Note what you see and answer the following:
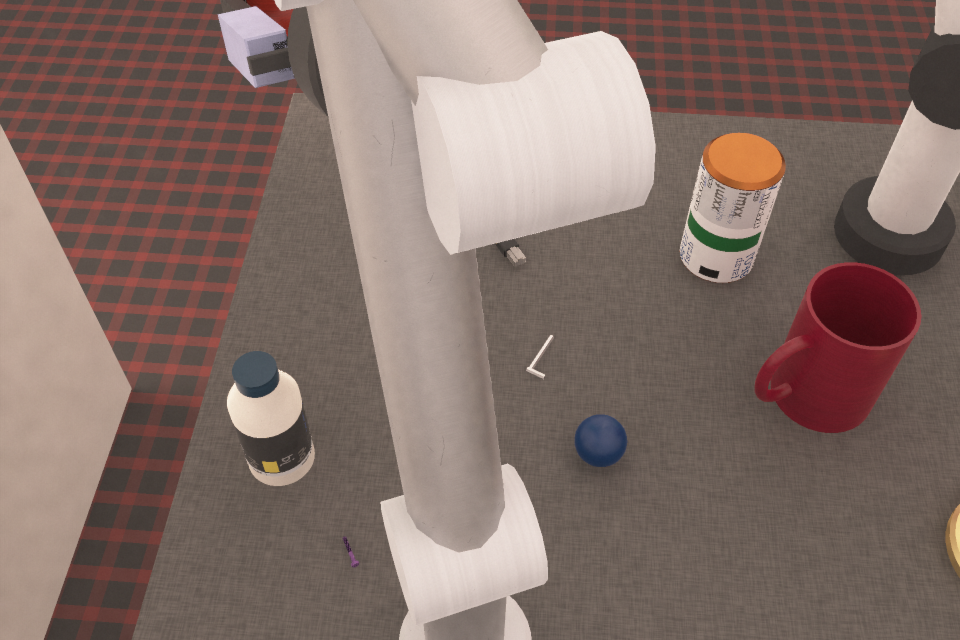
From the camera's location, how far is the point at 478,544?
492 mm

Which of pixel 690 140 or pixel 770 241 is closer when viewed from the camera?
pixel 770 241

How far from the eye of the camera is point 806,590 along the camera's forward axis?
0.698m

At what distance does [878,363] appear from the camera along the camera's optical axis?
0.702 metres

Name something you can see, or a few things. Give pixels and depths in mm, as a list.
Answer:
- bottle (270,420): 681 mm
- plug (511,252): 879 mm

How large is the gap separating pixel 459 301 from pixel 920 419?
1.715 feet

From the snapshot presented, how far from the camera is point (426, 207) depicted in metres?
0.382

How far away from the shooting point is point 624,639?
26.62 inches

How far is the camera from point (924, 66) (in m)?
0.727

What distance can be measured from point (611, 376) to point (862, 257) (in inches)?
10.23

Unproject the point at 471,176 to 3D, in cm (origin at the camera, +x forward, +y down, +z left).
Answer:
(32.4, -4.7, 0.3)

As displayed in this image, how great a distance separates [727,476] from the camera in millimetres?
753

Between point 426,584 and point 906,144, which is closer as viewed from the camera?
point 426,584

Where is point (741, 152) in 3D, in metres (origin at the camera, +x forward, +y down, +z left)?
(0.795, -0.135, -0.210)

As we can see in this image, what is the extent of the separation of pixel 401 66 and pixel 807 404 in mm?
527

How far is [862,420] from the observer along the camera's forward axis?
0.777 meters

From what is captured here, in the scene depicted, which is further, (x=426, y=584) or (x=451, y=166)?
(x=426, y=584)

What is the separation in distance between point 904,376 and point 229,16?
23.59 inches
